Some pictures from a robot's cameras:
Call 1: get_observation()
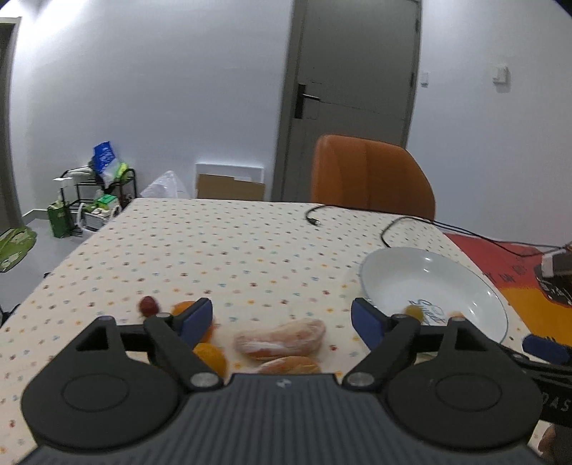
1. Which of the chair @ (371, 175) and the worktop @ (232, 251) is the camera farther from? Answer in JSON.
{"answer": "chair"}
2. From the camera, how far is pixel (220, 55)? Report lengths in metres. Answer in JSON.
{"answer_m": 1.34}
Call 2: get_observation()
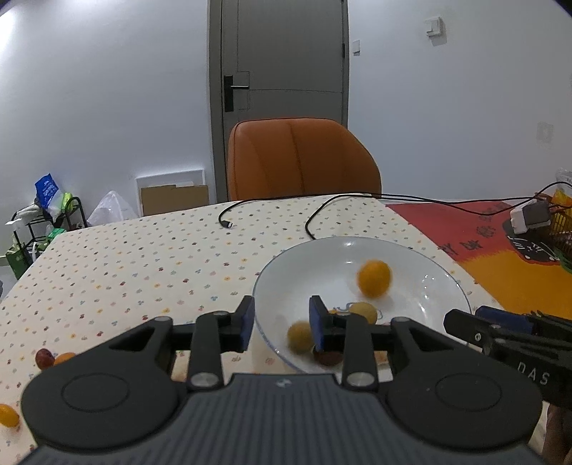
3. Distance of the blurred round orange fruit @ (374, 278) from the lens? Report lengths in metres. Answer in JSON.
{"answer_m": 0.25}
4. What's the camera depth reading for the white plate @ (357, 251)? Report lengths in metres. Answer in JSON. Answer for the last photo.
{"answer_m": 0.31}
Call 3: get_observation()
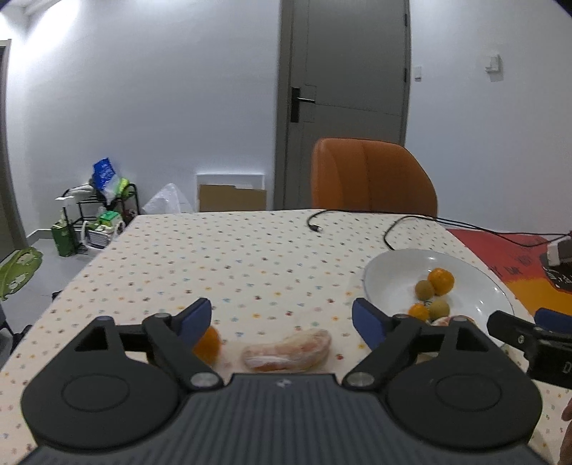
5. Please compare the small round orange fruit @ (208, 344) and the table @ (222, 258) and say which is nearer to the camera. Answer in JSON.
{"answer": "small round orange fruit"}
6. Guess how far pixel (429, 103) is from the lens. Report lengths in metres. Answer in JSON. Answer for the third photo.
{"answer_m": 1.26}
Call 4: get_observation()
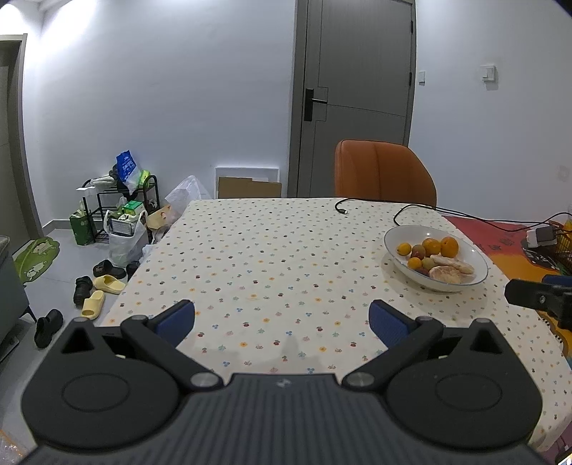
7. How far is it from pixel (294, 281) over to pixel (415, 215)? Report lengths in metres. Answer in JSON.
{"answer_m": 0.44}
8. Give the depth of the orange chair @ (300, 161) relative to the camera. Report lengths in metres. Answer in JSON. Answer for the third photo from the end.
{"answer_m": 0.70}
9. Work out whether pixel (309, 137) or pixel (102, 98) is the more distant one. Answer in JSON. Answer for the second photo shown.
{"answer": "pixel (102, 98)"}
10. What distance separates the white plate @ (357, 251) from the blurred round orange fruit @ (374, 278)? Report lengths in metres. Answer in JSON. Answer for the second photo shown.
{"answer_m": 0.06}
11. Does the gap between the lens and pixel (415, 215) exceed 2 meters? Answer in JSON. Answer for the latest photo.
{"answer": false}
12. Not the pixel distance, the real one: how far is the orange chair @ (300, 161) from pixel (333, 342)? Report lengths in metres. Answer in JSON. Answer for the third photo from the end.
{"answer_m": 0.65}
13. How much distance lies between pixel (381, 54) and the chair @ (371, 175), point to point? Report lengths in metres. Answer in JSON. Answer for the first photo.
{"answer_m": 1.24}
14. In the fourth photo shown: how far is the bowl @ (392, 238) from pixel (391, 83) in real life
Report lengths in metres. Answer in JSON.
{"answer_m": 1.66}
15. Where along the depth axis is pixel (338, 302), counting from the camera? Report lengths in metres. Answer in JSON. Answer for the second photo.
{"answer_m": 0.26}
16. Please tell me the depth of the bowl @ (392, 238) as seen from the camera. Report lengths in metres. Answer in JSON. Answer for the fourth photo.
{"answer_m": 0.46}
